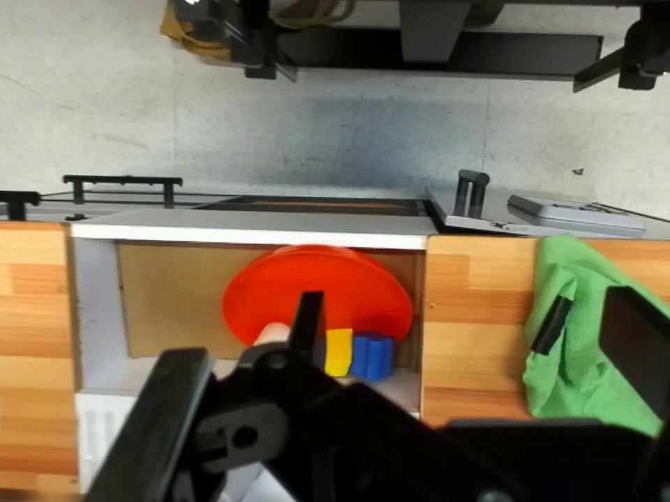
Question: Could you work out the distance between the spot at (135,318) and the spot at (619,153)? Answer in cm.
Answer: approx. 87.6 centimeters

Question: Estimate how far from the lens the spot at (135,318) is. Answer in cm.
Answer: approx. 59.5 centimeters

Question: More than 50 centimeters between the camera and the spot at (456,141)? (yes/no)
Answer: yes

Question: Is it the case that the spot at (619,153) is closer to the camera than the spot at (366,345)? (yes/no)
Answer: no

